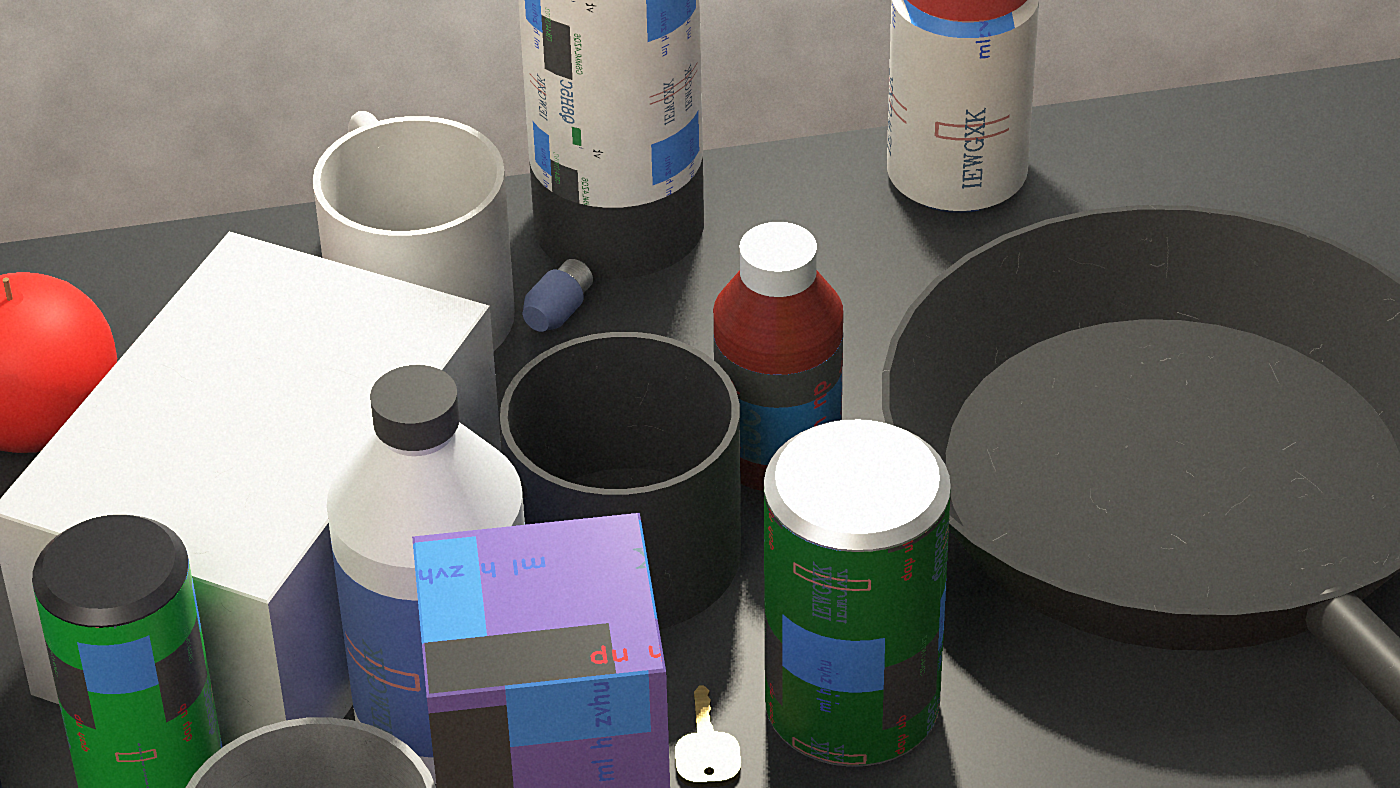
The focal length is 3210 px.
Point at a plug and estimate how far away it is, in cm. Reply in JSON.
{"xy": [557, 295], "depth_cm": 136.6}
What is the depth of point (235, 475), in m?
1.17
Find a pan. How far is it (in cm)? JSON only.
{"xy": [1169, 427], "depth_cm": 132.0}
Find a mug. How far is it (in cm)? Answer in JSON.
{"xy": [635, 440], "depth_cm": 129.7}
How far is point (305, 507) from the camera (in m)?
1.16
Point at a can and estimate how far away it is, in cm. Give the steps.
Position in the image: (854, 591)
Edges: (857, 420), (857, 765)
Size in pixels = 765 - 420 = 345 px
Physical size: about 13.2 cm
Distance = focal length * physical size / size in pixels = 3210 * 13.2 / 345 = 122.8 cm
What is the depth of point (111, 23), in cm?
176.8
